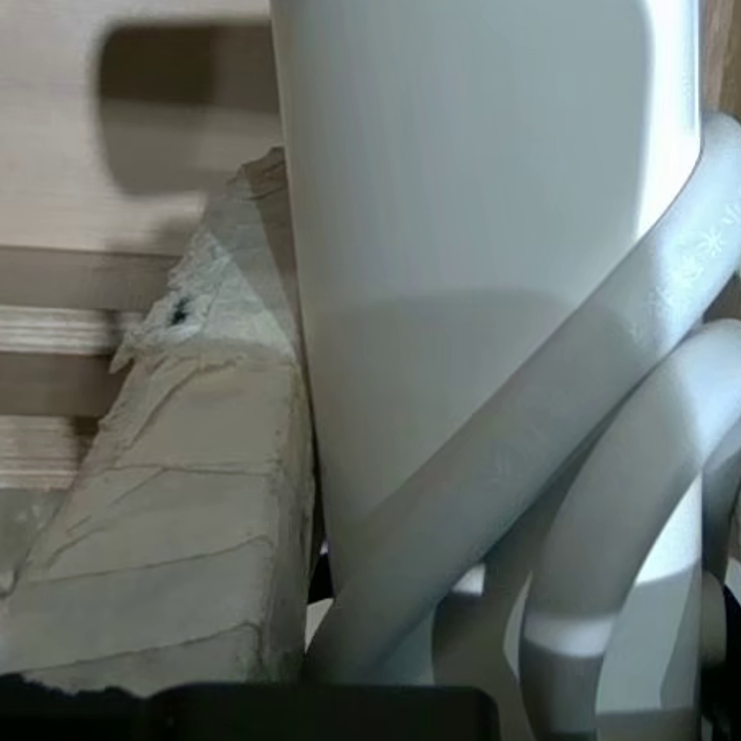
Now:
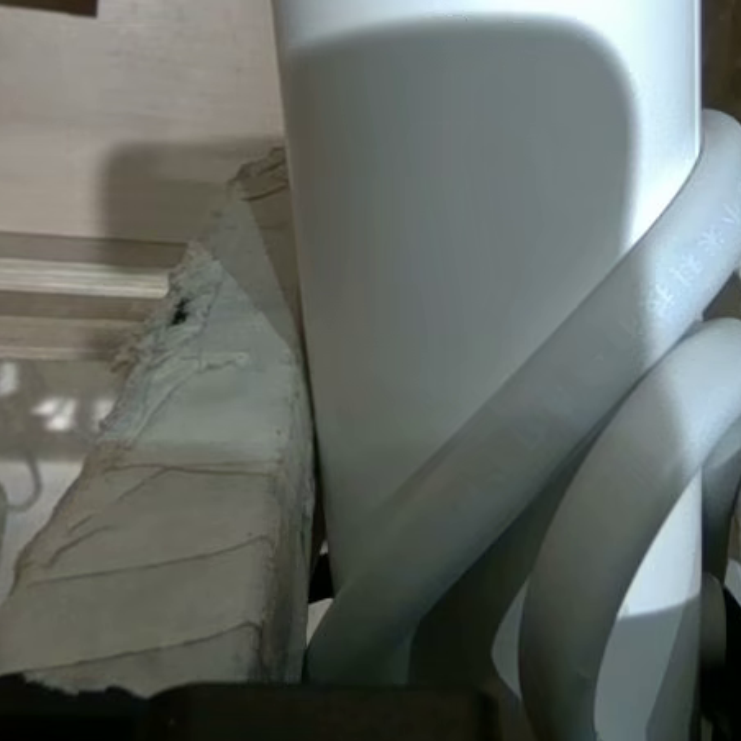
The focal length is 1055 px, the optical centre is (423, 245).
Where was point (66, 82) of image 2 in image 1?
[60, 33]
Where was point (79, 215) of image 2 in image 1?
[78, 220]
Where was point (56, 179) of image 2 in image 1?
[46, 170]
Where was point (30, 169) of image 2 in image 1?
[9, 155]
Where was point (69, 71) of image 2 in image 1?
[65, 17]
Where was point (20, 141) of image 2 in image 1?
out of view
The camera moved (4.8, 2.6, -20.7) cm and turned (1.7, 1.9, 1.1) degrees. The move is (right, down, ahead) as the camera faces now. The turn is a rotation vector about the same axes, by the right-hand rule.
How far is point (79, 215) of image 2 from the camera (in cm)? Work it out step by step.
Match in image 1: (78, 220)
Lens distortion: small
Without the rotation = (78, 220) rotated by (-1.7, -1.9, -1.1) degrees = (39, 258)
Parallax in y = 258 − 215 = 43 px
Pixels from centre = 258 − 245 = 13 px
Depth = (focal length × move down − pixels from centre × move ahead) / parallax = (1055 × 2.6 − 13 × (-20.7)) / 43 = (2743 − (-269.1)) / 43 = 3012.1 / 43 = 70.0 cm
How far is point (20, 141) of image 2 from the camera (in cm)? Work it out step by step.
Match in image 1: out of view, so can't triangulate
Estimated depth ≈ 68.4 cm
